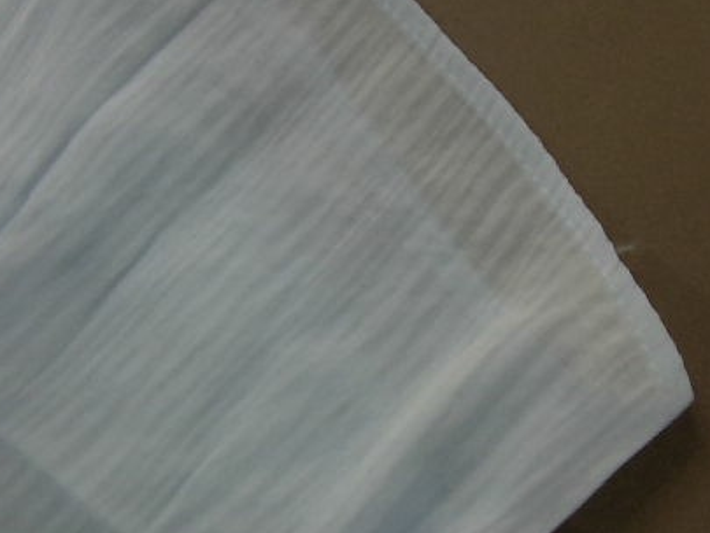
Q1. How far back from the lens is point 546,426, in metres?
A1. Somewhere near 0.169m.

Q2. distance from camera to point 99,425, in metres?
A2. 0.182m from the camera.

Q3. So how far away from us is point 505,491 in this picture, in metres?
A3. 0.165m, roughly.

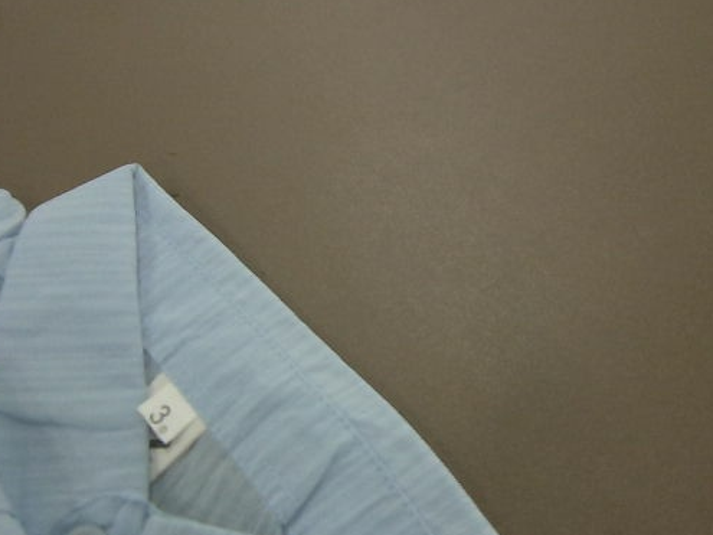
Q4. How far back from the lens is point 255,75, in metres?
A4. Somewhere near 0.278m.

Q5. distance from camera to point 249,228, in metres?
A5. 0.236m from the camera.

Q6. So how far away from us is point 368,286 in this picture, in metres?
A6. 0.216m, roughly.

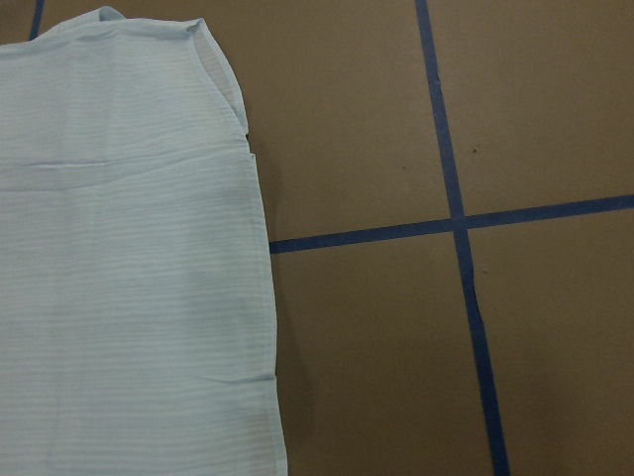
Q7. How far back from the lens is point 17,453, in metres?
A7. Somewhere near 0.336m.

Q8. distance from camera to point 472,235, in metres?
A8. 0.331m from the camera.

Q9. So how far away from us is point 446,236 in this picture, in metres?
A9. 0.334m, roughly.

